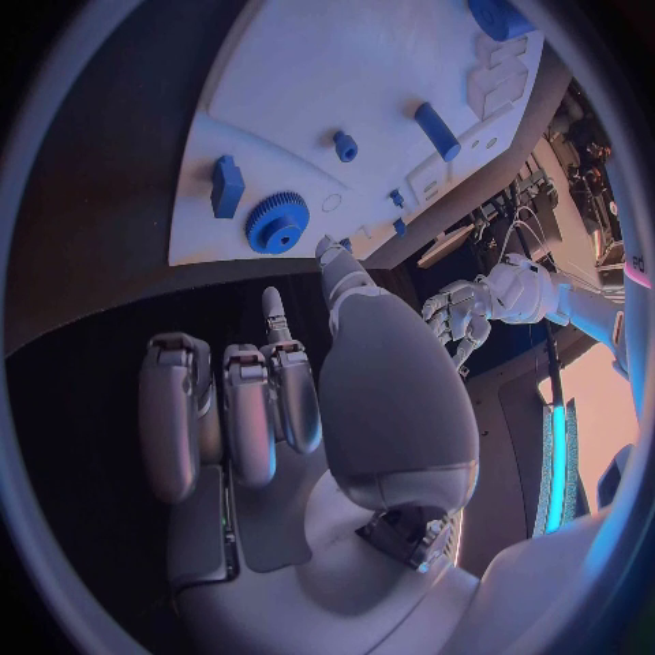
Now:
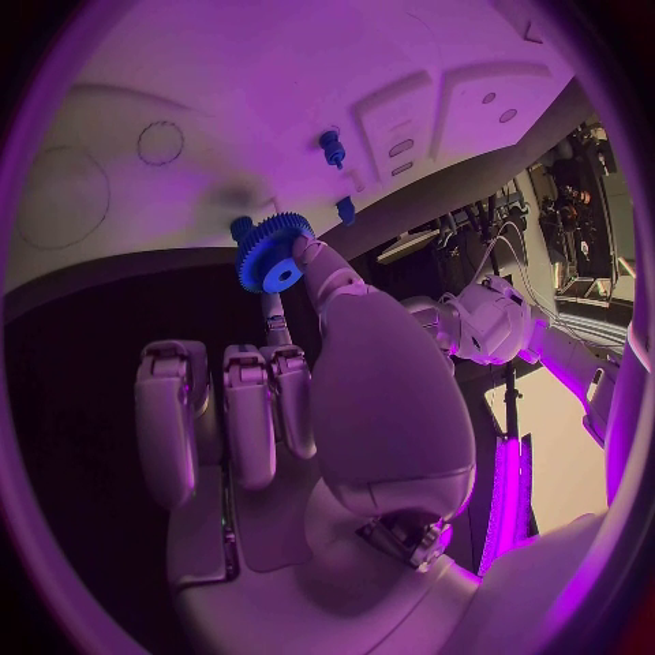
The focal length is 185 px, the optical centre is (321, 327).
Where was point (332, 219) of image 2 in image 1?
[389, 234]
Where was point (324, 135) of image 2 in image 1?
[392, 192]
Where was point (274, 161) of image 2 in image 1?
[368, 208]
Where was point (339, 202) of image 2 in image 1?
[394, 222]
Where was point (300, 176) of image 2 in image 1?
[378, 213]
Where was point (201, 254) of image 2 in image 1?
[311, 264]
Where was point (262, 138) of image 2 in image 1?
[367, 199]
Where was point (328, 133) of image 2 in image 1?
[394, 190]
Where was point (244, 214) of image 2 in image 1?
[346, 237]
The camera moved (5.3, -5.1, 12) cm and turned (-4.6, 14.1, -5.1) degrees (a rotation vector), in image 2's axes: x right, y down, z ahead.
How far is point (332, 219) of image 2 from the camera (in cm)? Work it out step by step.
In image 1: (389, 234)
Lens distortion: too large to triangulate
Depth ≈ 25.5 cm
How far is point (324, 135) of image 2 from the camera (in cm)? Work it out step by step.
In image 1: (392, 192)
Lens distortion: too large to triangulate
Depth ≈ 10.1 cm
